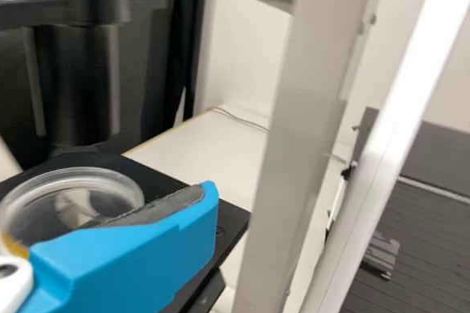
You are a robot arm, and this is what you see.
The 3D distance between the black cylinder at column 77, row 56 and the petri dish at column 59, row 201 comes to 5.2 inches.
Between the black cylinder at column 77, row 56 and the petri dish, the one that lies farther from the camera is the petri dish.
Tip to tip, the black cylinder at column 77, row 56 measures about 2.6 inches.
